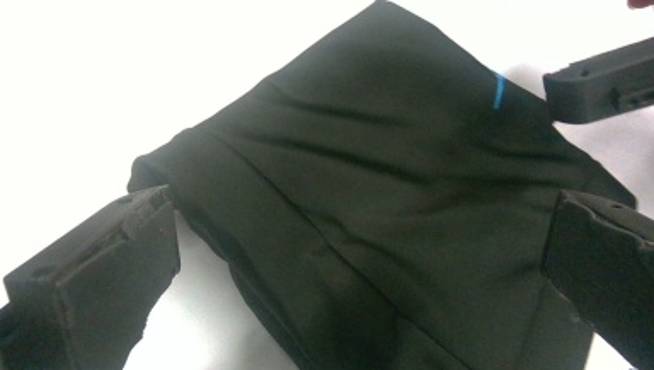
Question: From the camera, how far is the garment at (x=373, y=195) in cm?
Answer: 18.1

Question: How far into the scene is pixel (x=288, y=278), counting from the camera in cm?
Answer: 15.6

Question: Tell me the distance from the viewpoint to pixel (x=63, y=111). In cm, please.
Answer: 18.1

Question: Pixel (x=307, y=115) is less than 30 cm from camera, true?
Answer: Yes

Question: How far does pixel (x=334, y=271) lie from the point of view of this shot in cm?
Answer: 16.1

